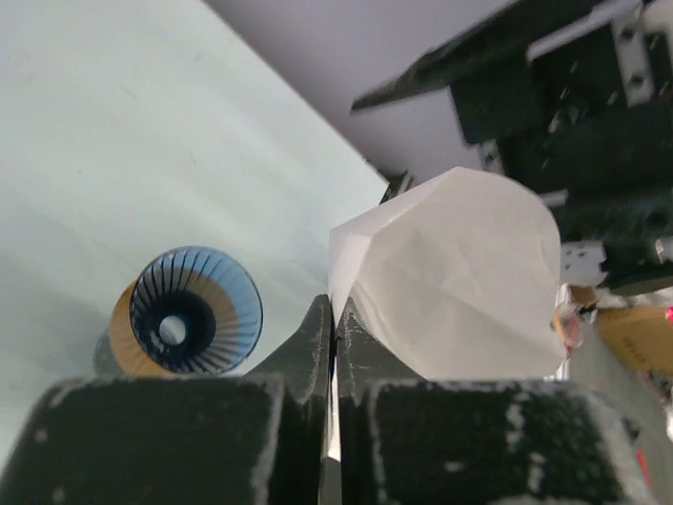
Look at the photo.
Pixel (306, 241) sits 62.8 cm from the camera.
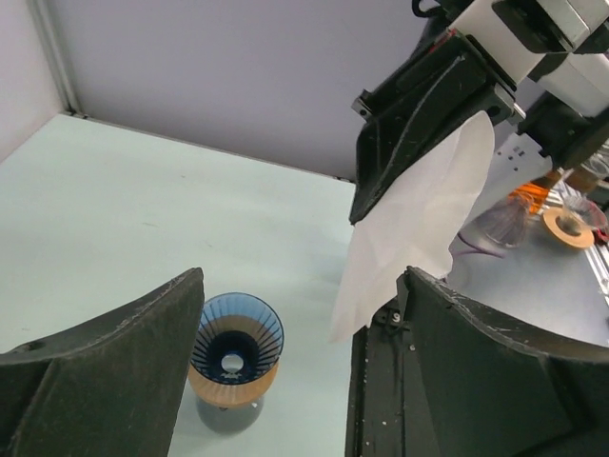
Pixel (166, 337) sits 11.0 cm from the camera.
